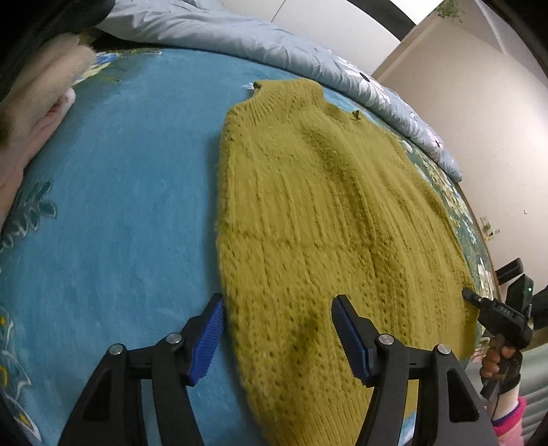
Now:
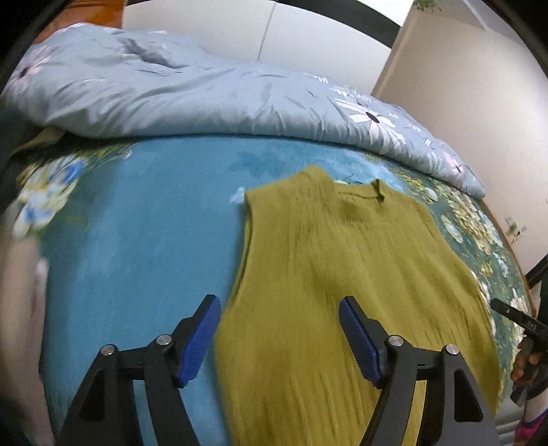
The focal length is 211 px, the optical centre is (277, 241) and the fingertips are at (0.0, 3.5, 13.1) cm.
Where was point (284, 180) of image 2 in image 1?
[286, 81]
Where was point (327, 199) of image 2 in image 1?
[316, 98]
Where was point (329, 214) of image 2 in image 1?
[317, 107]
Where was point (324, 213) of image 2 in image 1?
[313, 105]
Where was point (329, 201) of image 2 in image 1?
[317, 100]
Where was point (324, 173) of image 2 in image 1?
[317, 86]
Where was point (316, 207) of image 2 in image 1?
[307, 97]
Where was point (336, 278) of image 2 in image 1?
[321, 132]
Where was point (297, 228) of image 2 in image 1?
[292, 101]
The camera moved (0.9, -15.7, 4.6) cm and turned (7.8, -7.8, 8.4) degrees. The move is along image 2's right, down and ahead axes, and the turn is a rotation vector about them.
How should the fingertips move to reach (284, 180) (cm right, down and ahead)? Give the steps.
Match in image 1: (286, 81)
Lens distortion: too large to triangulate
Depth by eye ≈ 27.3 cm
Right of the camera = (x − centre x) × depth / focal length = (284 − 277) × 27.3 / 211 = 0.9 cm
Down from the camera = (y − centre y) × depth / focal length = (180 − 241) × 27.3 / 211 = -7.9 cm
From the fingertips = (right, down, depth) − fingertips = (0.9, -7.9, 27.3) − (0.0, 3.5, 13.1) = (0.9, -11.4, 14.2) cm
Would the fingertips close on that exact spot? no
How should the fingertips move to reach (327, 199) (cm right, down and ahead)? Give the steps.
Match in image 1: (316, 98)
Lens distortion: too large to triangulate
Depth by eye ≈ 27.3 cm
Right of the camera ≈ 6.7 cm
Down from the camera ≈ -5.6 cm
From the fingertips = (right, down, depth) − fingertips = (6.7, -5.6, 27.3) − (0.0, 3.5, 13.1) = (6.7, -9.1, 14.2) cm
Would the fingertips close on that exact spot? no
